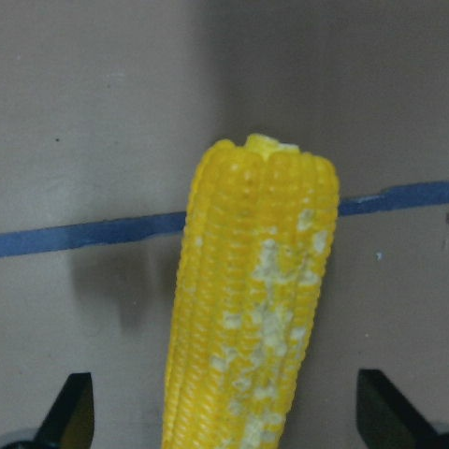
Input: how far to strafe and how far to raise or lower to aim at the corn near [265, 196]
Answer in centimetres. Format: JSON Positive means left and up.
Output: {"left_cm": -1.2, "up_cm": 6.9}
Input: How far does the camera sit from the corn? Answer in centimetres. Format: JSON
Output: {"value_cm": 13.3}
